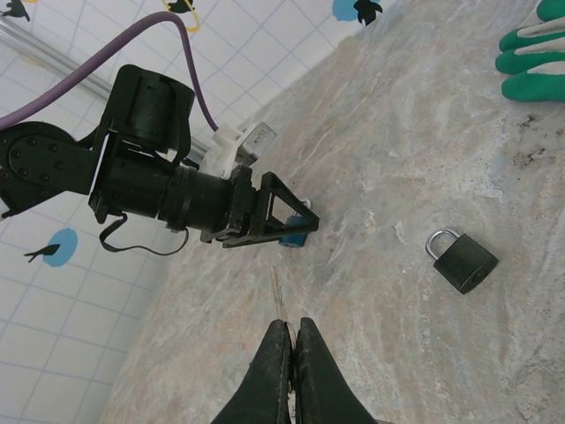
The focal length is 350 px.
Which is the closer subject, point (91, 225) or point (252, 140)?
point (252, 140)

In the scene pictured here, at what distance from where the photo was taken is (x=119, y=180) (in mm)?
290

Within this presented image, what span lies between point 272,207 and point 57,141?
18.3 cm

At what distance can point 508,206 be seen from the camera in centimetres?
23.5

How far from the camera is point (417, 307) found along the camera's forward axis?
0.253m

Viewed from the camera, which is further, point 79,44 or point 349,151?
point 79,44

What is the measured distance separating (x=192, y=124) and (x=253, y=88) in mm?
230

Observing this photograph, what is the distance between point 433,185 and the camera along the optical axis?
0.293 m

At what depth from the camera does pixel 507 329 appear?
202 millimetres

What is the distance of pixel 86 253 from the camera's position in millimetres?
732

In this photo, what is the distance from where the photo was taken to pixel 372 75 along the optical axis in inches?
17.85

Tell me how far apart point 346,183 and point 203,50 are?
1.588 ft

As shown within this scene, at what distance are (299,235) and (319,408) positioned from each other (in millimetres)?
341

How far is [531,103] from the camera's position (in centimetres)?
25.8

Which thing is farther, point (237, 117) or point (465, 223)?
point (237, 117)

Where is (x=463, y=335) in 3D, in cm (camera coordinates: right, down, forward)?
(11.4, 7.8, 21.9)

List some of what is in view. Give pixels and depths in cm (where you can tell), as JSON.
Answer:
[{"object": "green glove", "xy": [530, 62], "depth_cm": 24.9}, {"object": "black padlock", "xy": [462, 261], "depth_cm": 23.0}, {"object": "key", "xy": [278, 296]}]

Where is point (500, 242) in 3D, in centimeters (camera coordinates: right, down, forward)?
(14.3, 2.0, 22.8)
